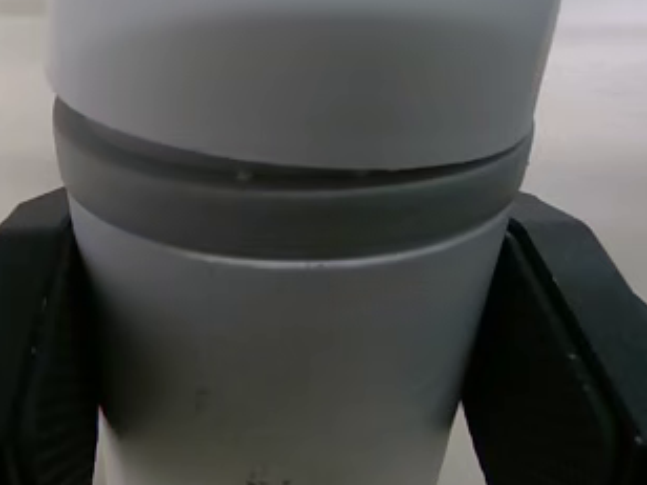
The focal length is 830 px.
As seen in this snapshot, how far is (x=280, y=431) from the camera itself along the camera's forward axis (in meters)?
0.077

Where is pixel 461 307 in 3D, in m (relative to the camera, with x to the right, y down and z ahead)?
(0.012, 0.006, 0.076)

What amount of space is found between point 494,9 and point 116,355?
0.046 metres

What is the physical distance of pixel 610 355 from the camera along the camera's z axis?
0.068 metres

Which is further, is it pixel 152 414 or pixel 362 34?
pixel 152 414

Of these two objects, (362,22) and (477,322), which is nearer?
(362,22)

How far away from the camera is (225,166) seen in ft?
0.203

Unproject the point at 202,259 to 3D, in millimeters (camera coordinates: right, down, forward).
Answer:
(-10, 1, 65)

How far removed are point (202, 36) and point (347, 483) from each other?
4.7 centimetres

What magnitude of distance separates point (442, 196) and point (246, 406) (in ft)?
0.085

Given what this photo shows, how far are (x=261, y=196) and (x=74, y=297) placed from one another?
0.078ft

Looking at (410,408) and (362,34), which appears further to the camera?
(410,408)

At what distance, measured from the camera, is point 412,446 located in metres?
0.085

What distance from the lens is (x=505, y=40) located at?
0.062 m

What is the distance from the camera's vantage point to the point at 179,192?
0.062 m

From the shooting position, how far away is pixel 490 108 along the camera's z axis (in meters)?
0.064

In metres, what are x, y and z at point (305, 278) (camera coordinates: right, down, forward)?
(-0.002, 0.003, 0.065)

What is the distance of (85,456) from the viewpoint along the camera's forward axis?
0.258ft

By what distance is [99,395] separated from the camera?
0.085m

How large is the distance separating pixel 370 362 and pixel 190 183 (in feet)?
0.075
